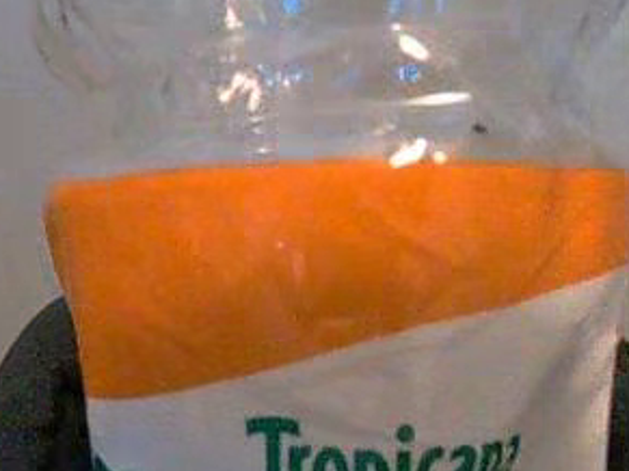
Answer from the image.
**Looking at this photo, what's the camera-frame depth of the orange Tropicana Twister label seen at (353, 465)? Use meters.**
It's roughly 0.059 m from the lens.

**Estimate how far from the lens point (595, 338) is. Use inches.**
Roughly 2.5 in.

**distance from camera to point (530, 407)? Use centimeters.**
6.2 cm, roughly.

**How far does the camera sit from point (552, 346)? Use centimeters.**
That's 6.2 cm.

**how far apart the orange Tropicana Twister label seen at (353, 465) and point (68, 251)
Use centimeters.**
Looks like 2.5 cm.

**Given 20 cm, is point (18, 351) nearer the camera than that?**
Yes

